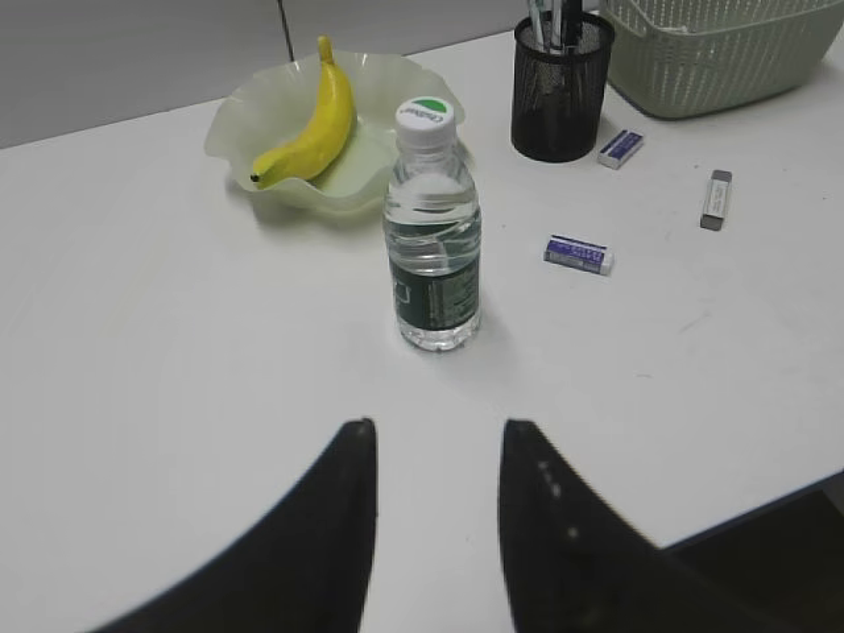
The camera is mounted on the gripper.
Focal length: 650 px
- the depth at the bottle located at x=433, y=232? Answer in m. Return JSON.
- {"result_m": 0.365}
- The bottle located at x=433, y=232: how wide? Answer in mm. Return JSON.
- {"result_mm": 58}
